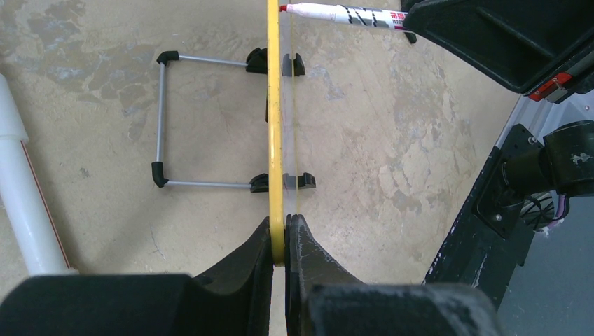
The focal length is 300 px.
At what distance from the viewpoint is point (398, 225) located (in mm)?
389

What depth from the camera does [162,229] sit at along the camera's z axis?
0.30 meters

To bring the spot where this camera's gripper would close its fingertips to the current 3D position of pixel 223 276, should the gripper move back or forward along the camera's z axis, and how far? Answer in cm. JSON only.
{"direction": "back", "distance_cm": 7.3}

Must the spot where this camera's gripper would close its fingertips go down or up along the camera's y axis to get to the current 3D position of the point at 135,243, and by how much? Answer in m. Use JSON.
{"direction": "down", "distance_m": 0.046}

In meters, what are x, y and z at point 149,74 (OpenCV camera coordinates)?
(-0.169, -0.107, 0.331)

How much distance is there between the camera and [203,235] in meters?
0.31

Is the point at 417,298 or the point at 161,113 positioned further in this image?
the point at 161,113

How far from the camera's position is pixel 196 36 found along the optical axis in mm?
361

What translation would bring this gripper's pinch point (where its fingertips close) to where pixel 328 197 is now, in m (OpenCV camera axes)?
(0.040, 0.009, 0.218)

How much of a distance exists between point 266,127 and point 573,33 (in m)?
0.28

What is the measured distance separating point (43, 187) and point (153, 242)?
11.0 cm

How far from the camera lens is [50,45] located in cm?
30.6

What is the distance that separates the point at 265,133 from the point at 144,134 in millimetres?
131

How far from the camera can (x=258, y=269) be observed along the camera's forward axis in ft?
0.28

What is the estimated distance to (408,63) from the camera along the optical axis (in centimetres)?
46.6

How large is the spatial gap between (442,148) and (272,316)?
1.088 feet

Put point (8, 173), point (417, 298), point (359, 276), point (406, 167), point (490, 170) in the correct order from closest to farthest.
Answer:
point (417, 298) < point (8, 173) < point (359, 276) < point (406, 167) < point (490, 170)

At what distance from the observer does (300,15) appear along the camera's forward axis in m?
0.18

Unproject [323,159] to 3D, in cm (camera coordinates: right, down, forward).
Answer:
(2.7, -1.4, 37.7)

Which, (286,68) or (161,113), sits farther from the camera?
(286,68)

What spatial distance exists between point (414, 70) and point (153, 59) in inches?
14.47

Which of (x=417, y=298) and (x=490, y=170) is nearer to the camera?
(x=417, y=298)

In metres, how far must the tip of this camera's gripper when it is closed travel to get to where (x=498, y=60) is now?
0.15

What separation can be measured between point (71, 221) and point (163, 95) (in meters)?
0.15

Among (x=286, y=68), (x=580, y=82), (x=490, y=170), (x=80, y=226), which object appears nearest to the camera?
(x=580, y=82)

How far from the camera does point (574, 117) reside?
0.57 m

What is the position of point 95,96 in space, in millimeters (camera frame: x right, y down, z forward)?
(-213, -77, 308)
